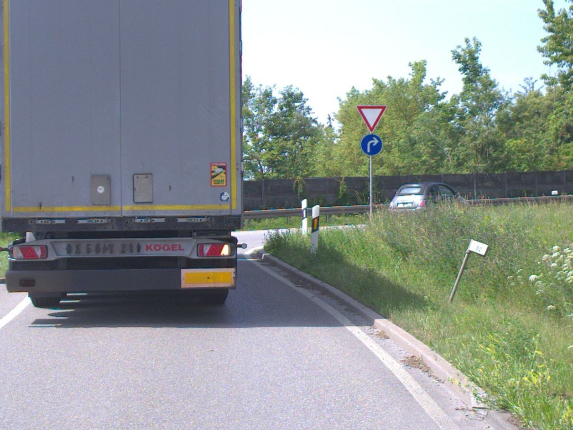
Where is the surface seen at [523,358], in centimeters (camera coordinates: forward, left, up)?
(1243, -187, -113)

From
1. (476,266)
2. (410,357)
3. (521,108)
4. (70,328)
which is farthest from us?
(521,108)

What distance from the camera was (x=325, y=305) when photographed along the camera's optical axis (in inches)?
756

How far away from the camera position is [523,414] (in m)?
9.86

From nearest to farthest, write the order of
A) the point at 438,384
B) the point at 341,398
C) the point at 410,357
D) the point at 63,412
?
the point at 63,412
the point at 341,398
the point at 438,384
the point at 410,357

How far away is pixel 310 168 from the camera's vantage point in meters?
69.6

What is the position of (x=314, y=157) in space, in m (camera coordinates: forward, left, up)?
(69.60, -1.22, 2.55)

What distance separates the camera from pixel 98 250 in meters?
16.2

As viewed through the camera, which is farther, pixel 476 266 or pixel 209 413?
pixel 476 266

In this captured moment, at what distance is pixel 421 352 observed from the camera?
45.8 feet

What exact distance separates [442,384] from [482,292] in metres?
8.03

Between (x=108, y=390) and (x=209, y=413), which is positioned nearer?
(x=209, y=413)

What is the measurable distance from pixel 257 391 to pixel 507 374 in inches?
72.1

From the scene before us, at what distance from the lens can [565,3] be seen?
43.3 m

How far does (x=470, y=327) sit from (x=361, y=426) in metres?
5.24

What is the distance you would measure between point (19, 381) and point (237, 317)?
5.78m

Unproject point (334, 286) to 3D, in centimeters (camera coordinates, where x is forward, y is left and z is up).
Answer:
(2140, -66, -98)

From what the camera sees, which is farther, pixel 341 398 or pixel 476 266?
pixel 476 266

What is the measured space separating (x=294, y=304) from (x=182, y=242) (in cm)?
166

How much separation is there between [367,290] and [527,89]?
5873cm

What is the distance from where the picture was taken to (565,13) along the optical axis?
142ft

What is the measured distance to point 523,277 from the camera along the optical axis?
67.9 feet

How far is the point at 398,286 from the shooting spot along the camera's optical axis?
19707mm
